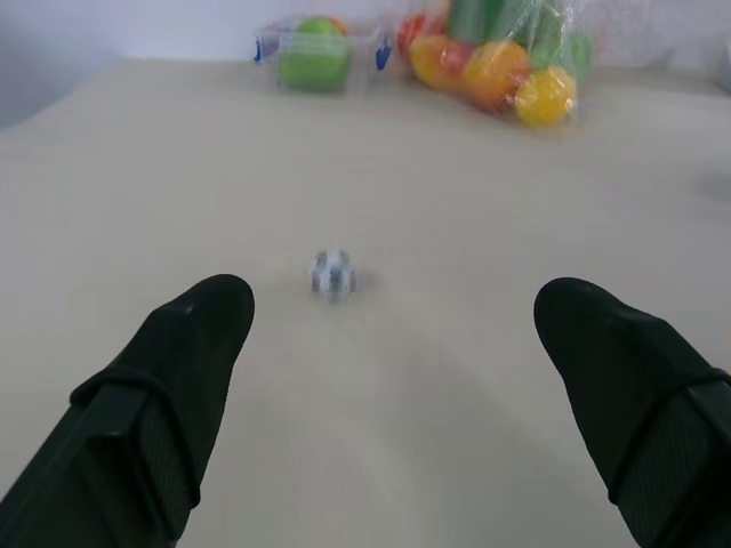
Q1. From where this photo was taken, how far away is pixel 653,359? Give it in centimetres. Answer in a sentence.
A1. The z-distance from the camera to pixel 653,359 is 6.8 cm.

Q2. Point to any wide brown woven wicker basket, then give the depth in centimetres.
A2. No wide brown woven wicker basket in view, so I can't say.

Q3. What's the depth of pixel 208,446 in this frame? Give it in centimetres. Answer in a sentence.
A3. Pixel 208,446 has a depth from the camera of 7.8 cm.

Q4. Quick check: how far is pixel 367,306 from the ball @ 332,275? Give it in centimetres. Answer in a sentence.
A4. Pixel 367,306 and the ball @ 332,275 sit about 2.5 cm from each other.

